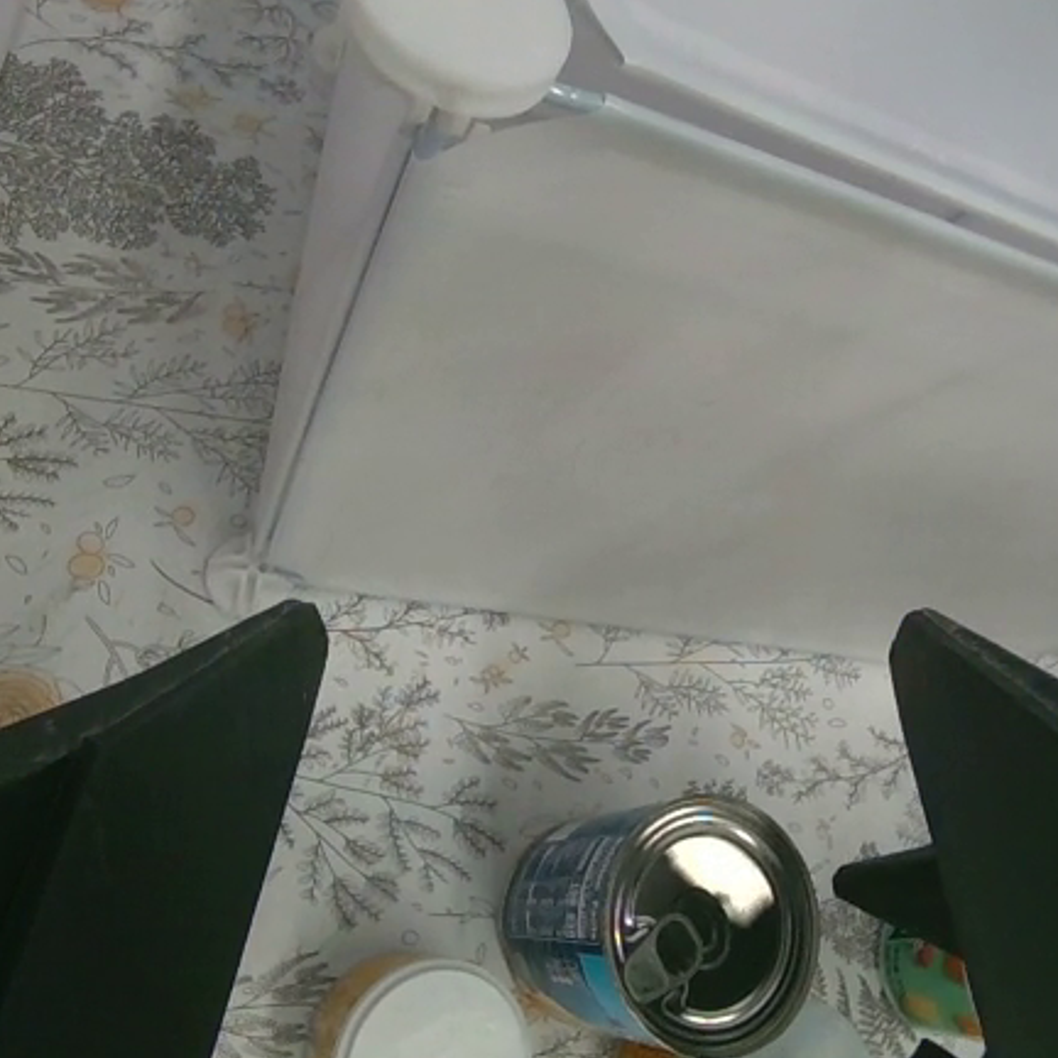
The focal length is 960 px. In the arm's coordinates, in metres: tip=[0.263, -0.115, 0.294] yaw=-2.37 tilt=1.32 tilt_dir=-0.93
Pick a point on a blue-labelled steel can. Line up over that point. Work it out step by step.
Blue-labelled steel can: pixel (660, 926)
Spot straight below the gripper: (302, 811)
Error right in the picture ≈ 0.105 m
Error up in the picture ≈ -0.044 m
Picture right, in the arm's axes = (cos(yaw), sin(yaw)) = (cos(-2.37), sin(-2.37)) = (-0.717, -0.697)
Picture up, in the arm's axes = (-sin(yaw), cos(yaw)) = (0.697, -0.717)
Move = error right × picture right + error up × picture up = 0.105 × (-0.717, -0.697) + (-0.044) × (0.697, -0.717) = (-0.106, -0.042) m
Goal = tip + move = (0.263, -0.115) + (-0.106, -0.042) = (0.157, -0.157) m
Distance to move = √((-0.106)² + (-0.042)²) = 0.114 m
Lined up already (within 0.02 m)? 0.114 ≥ 0.02, so no
